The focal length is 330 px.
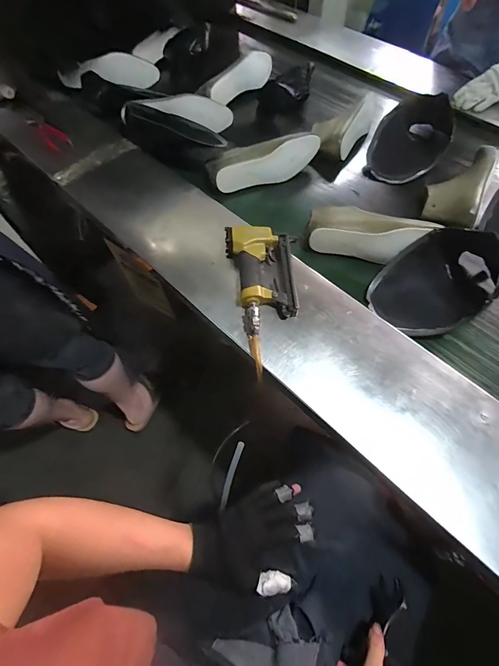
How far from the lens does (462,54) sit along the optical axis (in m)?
0.97

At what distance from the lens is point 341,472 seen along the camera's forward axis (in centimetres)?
50.3

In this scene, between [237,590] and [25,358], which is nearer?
[237,590]

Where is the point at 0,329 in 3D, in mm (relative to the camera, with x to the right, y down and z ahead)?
(-470, -10, 655)

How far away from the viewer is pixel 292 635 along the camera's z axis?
470 millimetres

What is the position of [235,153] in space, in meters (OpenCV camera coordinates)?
(-0.034, -0.444, 0.793)

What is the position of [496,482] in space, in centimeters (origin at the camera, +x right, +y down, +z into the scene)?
(36.3, 21.7, 48.3)

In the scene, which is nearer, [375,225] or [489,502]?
[489,502]

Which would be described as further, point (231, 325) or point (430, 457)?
point (231, 325)

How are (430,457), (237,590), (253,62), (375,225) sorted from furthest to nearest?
1. (253,62)
2. (375,225)
3. (430,457)
4. (237,590)

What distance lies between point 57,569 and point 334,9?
1.90 metres

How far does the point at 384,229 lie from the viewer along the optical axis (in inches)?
25.72

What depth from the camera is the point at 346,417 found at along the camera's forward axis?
53.6 centimetres

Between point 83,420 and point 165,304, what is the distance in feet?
1.59

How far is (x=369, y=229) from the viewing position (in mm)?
658

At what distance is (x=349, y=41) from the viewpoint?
1329 millimetres

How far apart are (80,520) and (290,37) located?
1706mm

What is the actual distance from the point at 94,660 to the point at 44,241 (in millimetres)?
1300

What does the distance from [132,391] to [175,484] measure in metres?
0.33

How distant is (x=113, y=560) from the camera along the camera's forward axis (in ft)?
1.37

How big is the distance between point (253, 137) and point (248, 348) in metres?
0.67

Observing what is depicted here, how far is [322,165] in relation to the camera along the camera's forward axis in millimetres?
848

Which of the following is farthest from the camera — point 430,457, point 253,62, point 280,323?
point 253,62
